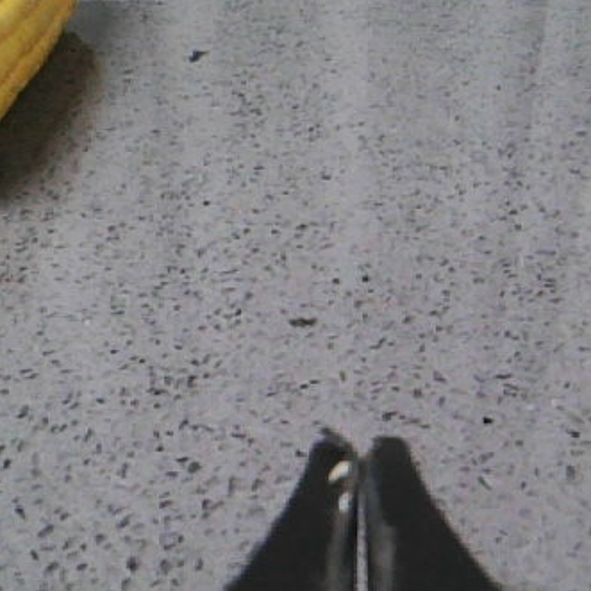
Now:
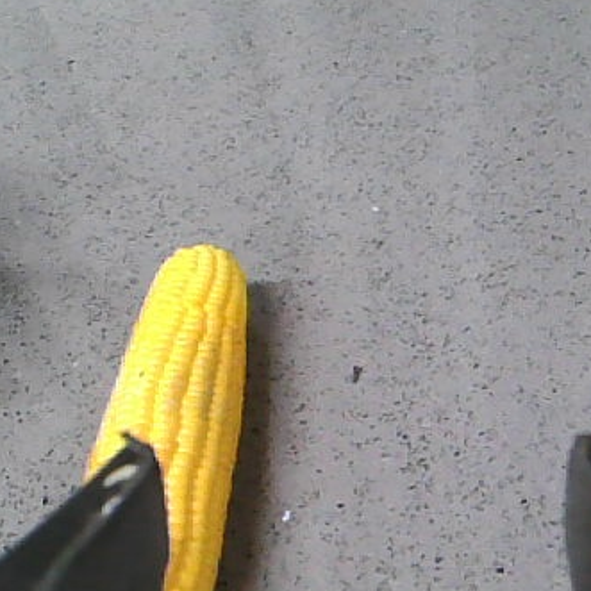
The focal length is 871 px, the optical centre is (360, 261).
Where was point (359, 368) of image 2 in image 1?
[200, 52]
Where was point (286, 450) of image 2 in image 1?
[102, 95]
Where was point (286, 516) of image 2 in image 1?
[89, 135]
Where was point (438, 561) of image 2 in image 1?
[257, 169]
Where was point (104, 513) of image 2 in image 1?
on the gripper
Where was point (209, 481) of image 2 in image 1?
out of view
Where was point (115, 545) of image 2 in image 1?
on the gripper
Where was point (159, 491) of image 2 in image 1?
on the gripper
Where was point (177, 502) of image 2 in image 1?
out of view
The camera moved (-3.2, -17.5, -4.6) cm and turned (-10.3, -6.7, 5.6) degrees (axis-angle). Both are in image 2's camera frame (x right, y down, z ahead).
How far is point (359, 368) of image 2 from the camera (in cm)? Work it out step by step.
Match in image 1: (200, 52)
Lens distortion: small
Without the rotation = (200, 52) rotated by (10.3, 6.7, -5.6) degrees = (269, -105)
Disparity in y = -105 - 368 = -473 px
Pixels from centre = -105 - 261 = -366 px
Depth = (focal length * move down - pixels from centre * move ahead) / disparity = (871 * (-17.5) - (-366) * (-4.6)) / (-473) = (-15242.5 - 1683.6) / (-473) = -16926.1 / (-473) = 35.8 cm
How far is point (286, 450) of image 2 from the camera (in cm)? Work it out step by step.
Match in image 1: (102, 95)
Lens distortion: small
Without the rotation = (102, 95) rotated by (10.3, 6.7, -5.6) degrees = (177, -45)
Disparity in y = -45 - 450 = -495 px
Pixels from centre = -45 - 261 = -306 px
Depth = (focal length * move down - pixels from centre * move ahead) / disparity = (871 * (-17.5) - (-306) * (-4.6)) / (-495) = (-15242.5 - 1407.6) / (-495) = -16650.1 / (-495) = 33.6 cm
